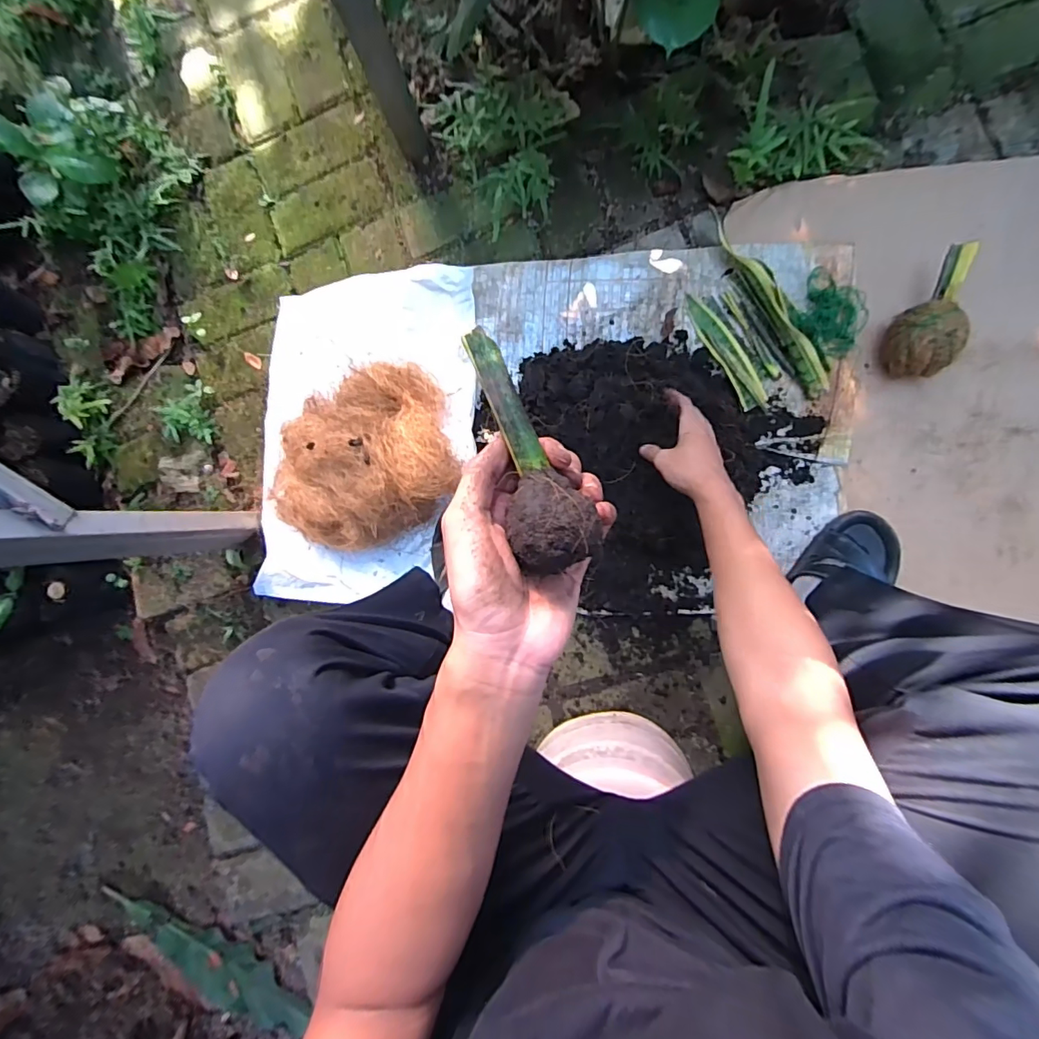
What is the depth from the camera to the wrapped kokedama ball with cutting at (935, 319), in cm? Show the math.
Edges: (979, 244), (879, 368)
Physical size parallel to the image plane ~ 21.1 cm
Size in the image = sqrt((979 - 879)**2 + (368 - 244)**2) = 159 px
Focal length ~ 500 px
Distance from the camera = focal length * physical size / size in the image = 500 * 21.1 / 159 = 66.4 cm
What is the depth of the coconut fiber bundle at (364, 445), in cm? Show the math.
Edges: (274, 473), (461, 473)
Physical size parallel to the image plane ~ 27.9 cm
Size in the image = 461 - 274 = 187 px
Distance from the camera = focal length * physical size / size in the image = 500 * 27.9 / 187 = 74.6 cm
